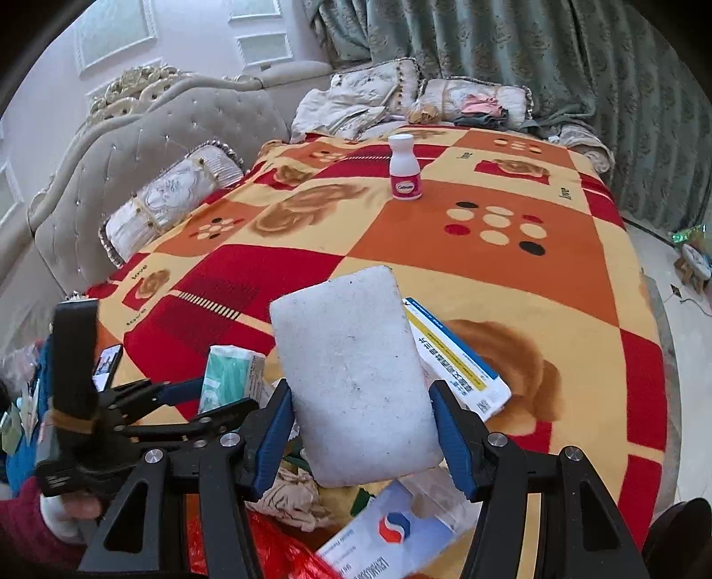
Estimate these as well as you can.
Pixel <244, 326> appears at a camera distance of 29 cm.
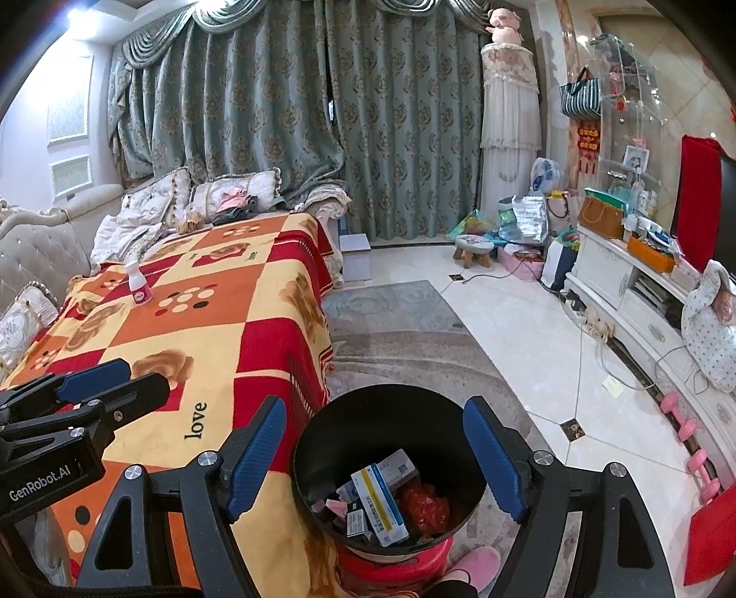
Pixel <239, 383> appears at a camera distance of 33 cm.
